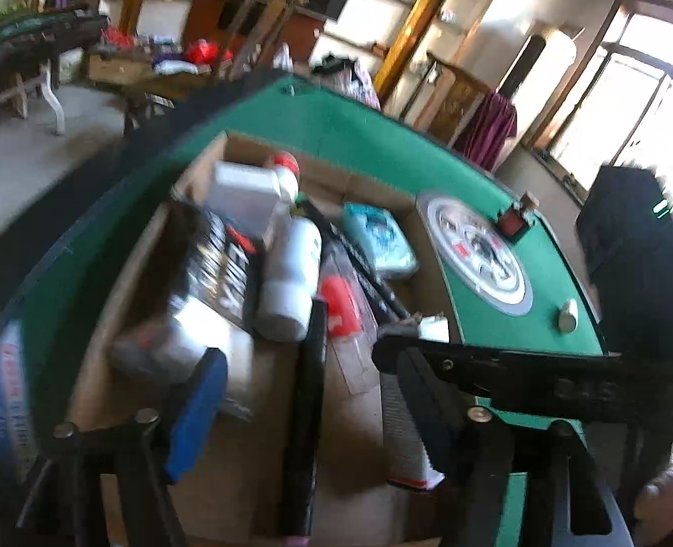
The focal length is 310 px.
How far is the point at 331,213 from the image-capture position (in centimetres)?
27.8

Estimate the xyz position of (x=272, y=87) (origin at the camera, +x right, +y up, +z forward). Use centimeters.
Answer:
(-11.4, 35.2, 50.0)

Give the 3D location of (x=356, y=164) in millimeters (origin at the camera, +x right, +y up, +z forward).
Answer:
(28, 145, 396)

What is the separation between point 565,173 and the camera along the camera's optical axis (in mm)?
1462

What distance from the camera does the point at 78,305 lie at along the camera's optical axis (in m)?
0.131

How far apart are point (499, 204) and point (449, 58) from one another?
1783 millimetres

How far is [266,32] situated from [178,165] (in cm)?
98.1

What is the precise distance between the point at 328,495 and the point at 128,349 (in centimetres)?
11.9

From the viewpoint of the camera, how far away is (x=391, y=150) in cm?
50.3

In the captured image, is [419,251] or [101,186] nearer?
[101,186]

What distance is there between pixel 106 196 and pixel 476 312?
355mm

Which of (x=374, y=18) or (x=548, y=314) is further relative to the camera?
(x=374, y=18)

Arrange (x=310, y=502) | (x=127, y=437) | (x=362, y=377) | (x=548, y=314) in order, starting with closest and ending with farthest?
(x=127, y=437) → (x=310, y=502) → (x=362, y=377) → (x=548, y=314)

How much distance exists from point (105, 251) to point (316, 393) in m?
0.160

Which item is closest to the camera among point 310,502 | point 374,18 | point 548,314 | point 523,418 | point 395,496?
point 310,502

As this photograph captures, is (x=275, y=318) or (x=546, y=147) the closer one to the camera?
(x=275, y=318)

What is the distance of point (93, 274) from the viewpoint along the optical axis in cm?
14.7

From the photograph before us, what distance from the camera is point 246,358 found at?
0.442ft

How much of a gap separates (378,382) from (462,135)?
1377 millimetres

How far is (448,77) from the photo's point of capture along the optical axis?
4.050 feet

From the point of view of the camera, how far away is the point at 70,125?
45.82 inches

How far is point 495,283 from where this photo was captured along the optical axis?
1.163 ft

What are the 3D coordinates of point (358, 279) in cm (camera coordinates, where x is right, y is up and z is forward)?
(1.5, -0.4, 21.7)
